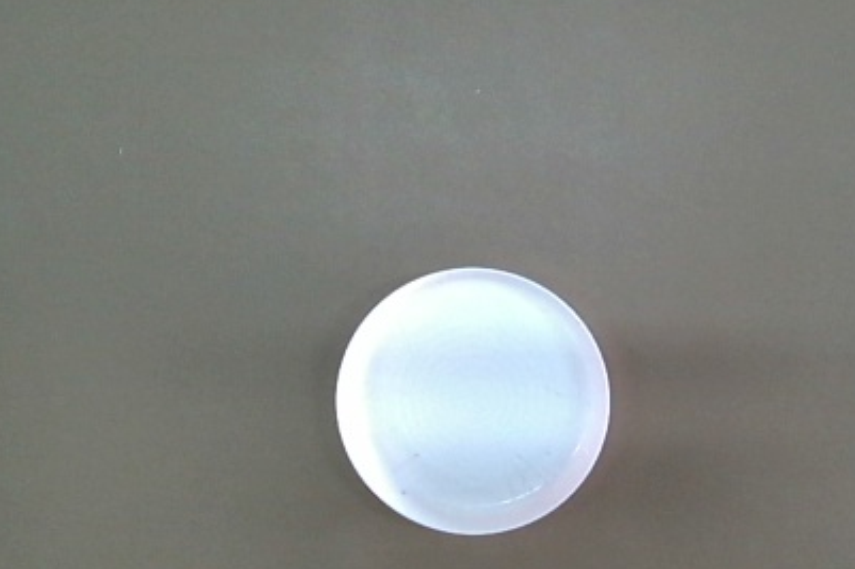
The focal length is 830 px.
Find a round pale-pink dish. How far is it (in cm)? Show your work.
Position in the image: (472, 399)
Edge pixels: (335, 402), (608, 402)
Apparent span = 608 - 335 = 273 px
Physical span ~ 18.4 cm
Distance = focal length * physical span / apparent span = 830 * 18.4 / 273 = 55.9 cm
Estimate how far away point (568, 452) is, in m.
0.574
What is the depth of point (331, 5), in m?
0.534
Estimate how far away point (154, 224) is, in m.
0.551
